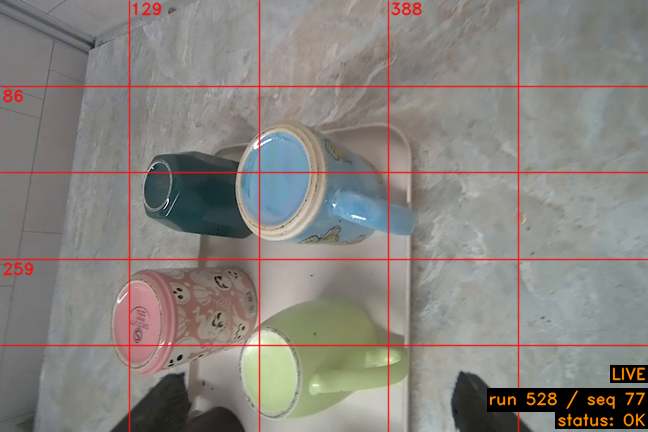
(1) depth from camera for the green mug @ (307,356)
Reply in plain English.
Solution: The green mug @ (307,356) is at a depth of 241mm.
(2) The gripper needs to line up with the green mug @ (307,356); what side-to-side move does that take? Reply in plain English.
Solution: For the fingers to line up with the green mug @ (307,356), the hand should shift 5mm left.
